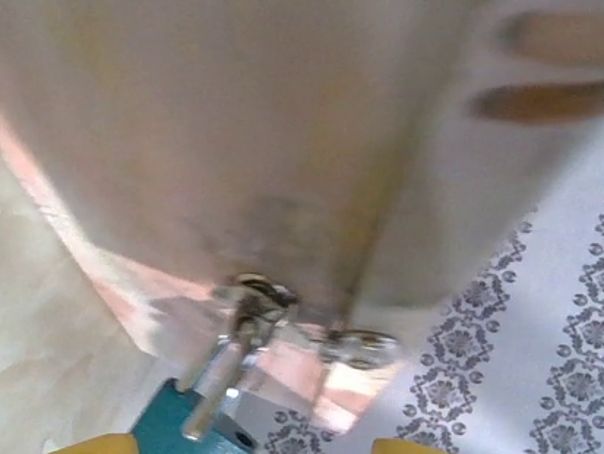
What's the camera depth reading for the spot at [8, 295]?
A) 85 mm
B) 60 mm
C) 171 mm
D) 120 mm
D
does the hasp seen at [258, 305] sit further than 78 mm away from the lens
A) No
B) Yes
B
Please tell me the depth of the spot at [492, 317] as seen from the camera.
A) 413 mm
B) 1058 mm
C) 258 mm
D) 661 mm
D
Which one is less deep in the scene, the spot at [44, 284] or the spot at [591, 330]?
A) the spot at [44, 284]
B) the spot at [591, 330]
A
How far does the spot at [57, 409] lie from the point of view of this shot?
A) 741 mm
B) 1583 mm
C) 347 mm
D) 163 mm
D
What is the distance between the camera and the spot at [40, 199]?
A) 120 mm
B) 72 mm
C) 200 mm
A
